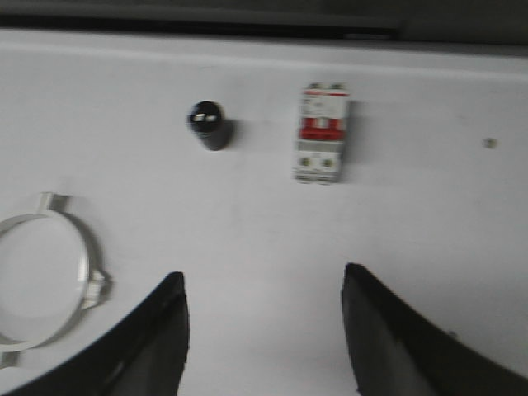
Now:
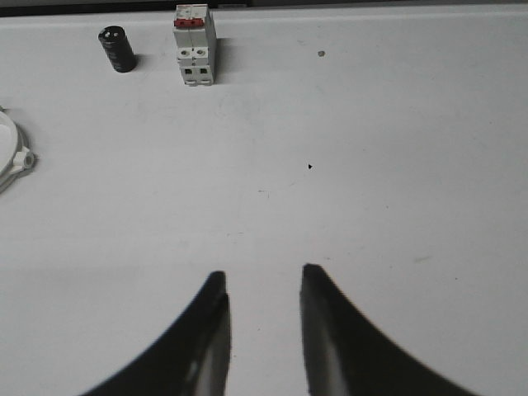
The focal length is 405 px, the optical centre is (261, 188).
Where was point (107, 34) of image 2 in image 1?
[200, 116]
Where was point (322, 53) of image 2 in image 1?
[491, 142]
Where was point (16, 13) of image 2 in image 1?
[62, 23]
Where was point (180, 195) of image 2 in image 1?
[290, 363]
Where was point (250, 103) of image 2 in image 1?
[384, 222]
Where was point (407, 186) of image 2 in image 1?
out of view
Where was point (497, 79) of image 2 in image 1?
out of view
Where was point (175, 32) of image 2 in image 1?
[298, 141]
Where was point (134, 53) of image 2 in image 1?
[226, 115]
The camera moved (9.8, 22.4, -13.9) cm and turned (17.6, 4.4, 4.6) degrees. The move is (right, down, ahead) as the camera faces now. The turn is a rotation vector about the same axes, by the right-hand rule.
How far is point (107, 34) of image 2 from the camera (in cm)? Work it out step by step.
Match in image 1: (200, 116)
Lens distortion: small
Without the rotation = (200, 116) rotated by (-17.6, -4.4, -4.6) degrees = (167, 248)
Parallax in y = 248 - 34 = 214 px
Pixels from centre = 248 - 188 = 60 px
Depth = (focal length * move down - pixels from centre * move ahead) / parallax = (405 * 22.4 - 60 * (-13.9)) / 214 = (9072 - (-834)) / 214 = 9906 / 214 = 46.3 cm
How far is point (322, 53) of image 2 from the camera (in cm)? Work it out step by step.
Match in image 1: (491, 142)
Lens distortion: small
Without the rotation = (491, 142) rotated by (-17.6, -4.4, -4.6) degrees = (453, 250)
Parallax in y = 250 - 53 = 197 px
Pixels from centre = 250 - 188 = 62 px
Depth = (focal length * move down - pixels from centre * move ahead) / parallax = (405 * 22.4 - 62 * (-13.9)) / 197 = (9072 - (-861.8)) / 197 = 9933.8 / 197 = 50.4 cm
